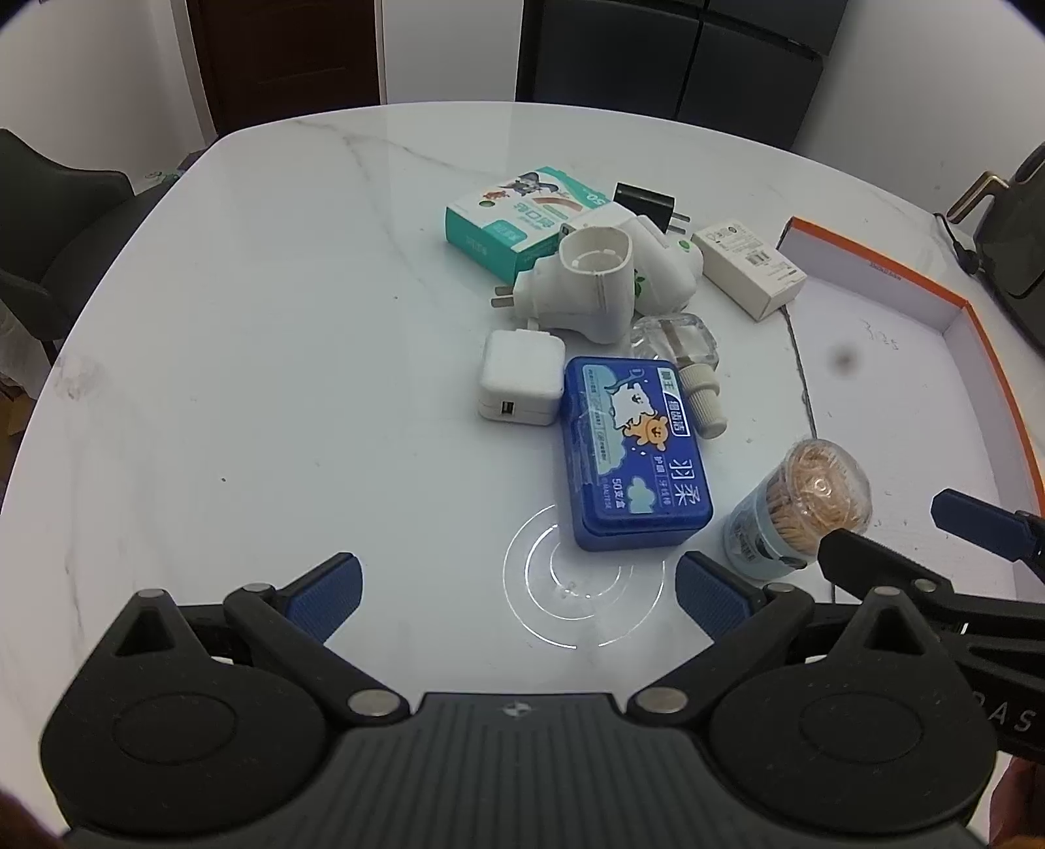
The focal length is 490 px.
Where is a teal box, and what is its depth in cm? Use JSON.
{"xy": [515, 223], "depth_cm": 27.7}
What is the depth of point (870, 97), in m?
0.76
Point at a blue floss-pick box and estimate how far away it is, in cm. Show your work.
Location: (630, 451)
Edge pixels: (564, 458), (697, 443)
Apparent span = √((697 − 564)² + (458 − 443)²) = 134 px
Actual span ≈ 6.0 cm
Distance from the camera = focal length × actual span / apparent span = 490 × 6.0 / 134 = 21.9 cm
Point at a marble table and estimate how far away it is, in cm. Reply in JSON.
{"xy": [260, 366], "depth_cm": 24.6}
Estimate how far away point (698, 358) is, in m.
0.24
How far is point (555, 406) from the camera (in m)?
0.23
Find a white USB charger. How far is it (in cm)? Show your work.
Location: (518, 376)
Edge pixels: (516, 423), (526, 329)
Apparent span = √((526 − 516)² + (423 − 329)²) = 95 px
Actual span ≈ 4.6 cm
Distance from the camera = focal length × actual span / apparent span = 490 × 4.6 / 95 = 23.7 cm
